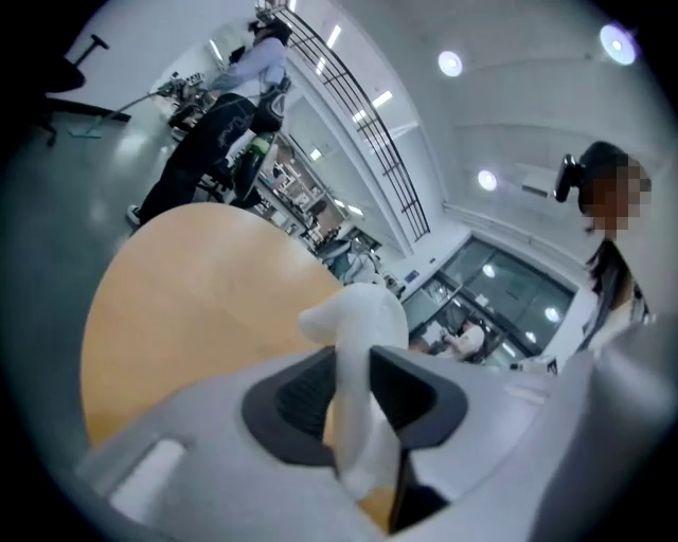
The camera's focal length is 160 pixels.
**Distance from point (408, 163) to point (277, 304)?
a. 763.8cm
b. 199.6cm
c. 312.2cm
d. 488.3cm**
d

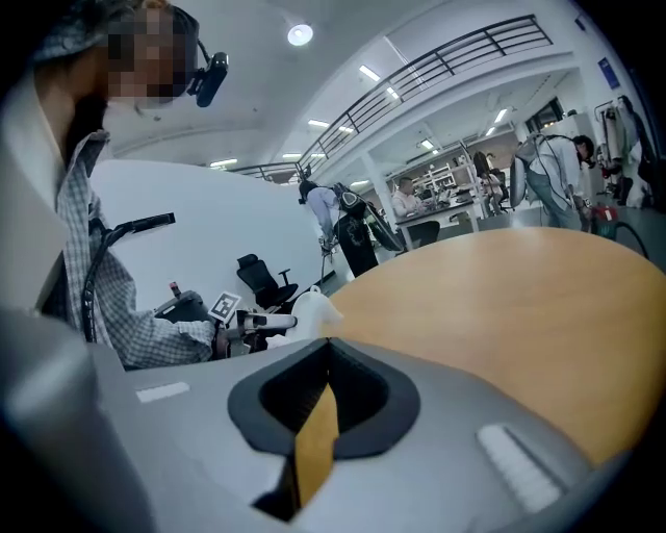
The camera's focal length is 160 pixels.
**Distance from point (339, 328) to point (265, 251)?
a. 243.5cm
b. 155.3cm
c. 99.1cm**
a

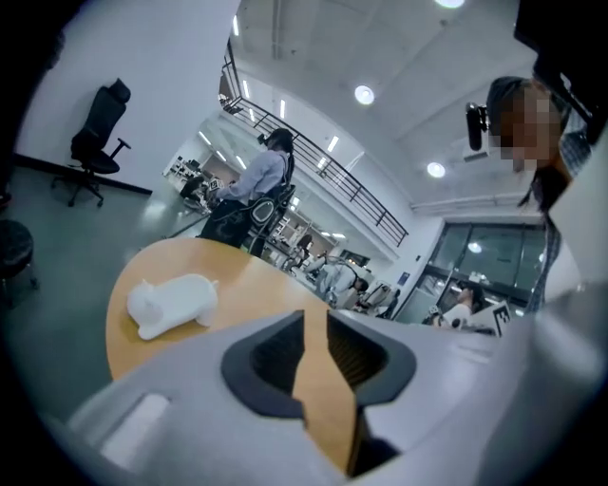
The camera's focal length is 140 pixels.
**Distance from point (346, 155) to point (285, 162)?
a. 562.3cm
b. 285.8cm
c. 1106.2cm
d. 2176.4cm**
a

